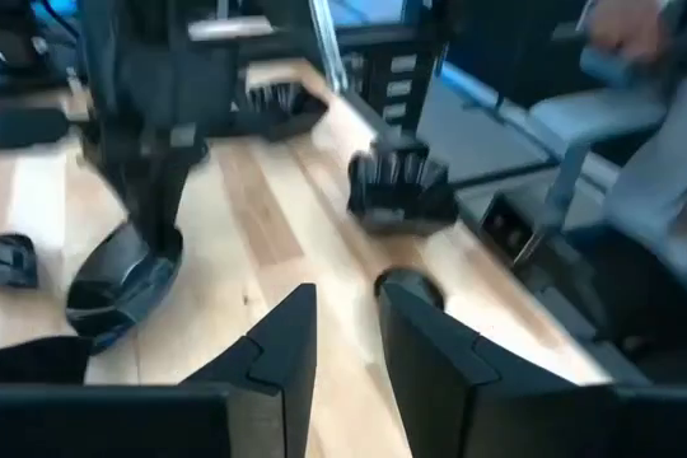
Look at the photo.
Sideways move to line up with the roundish plate near (122, 280), please. Answer in mm.
135 mm to the left.
How much further along its pointing direction must the tool tip go to reach the level of the roundish plate near (122, 280) in mm?
Around 144 mm.
